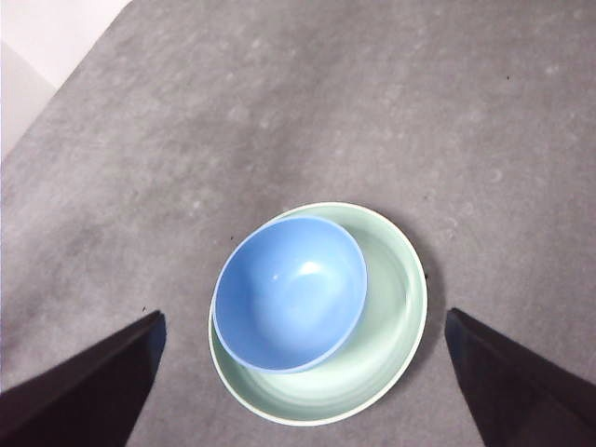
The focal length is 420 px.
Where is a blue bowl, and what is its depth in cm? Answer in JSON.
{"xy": [291, 293], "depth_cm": 39.9}
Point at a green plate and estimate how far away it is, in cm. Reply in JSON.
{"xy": [391, 345], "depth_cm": 34.3}
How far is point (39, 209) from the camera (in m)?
0.625
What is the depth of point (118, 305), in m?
0.473
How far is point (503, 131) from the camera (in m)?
0.410
